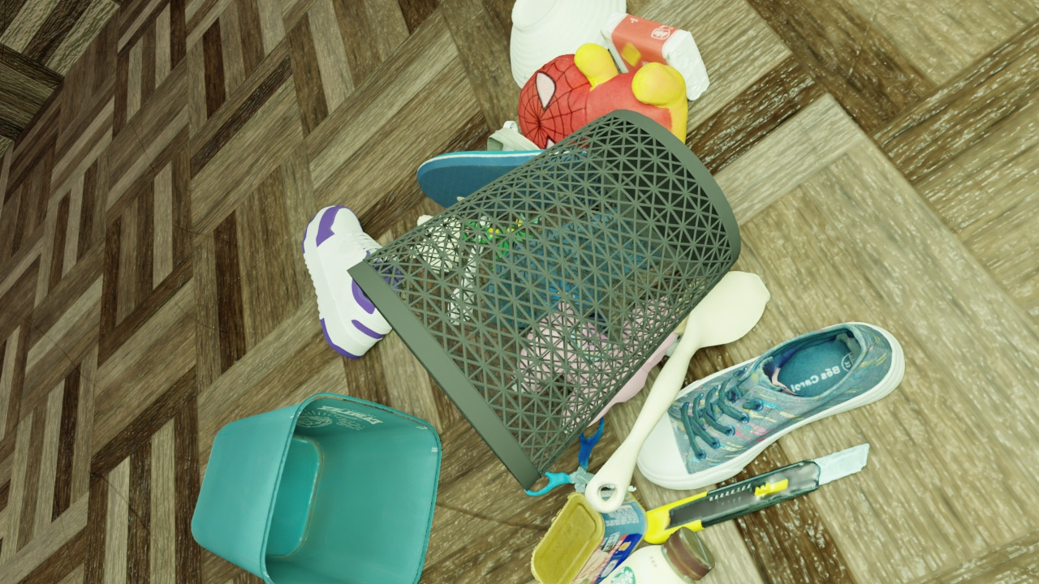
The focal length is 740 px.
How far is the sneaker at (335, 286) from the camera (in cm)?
99.9
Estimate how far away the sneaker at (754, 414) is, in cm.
60.6
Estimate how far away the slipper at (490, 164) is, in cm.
78.2
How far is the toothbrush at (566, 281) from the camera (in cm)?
81.8
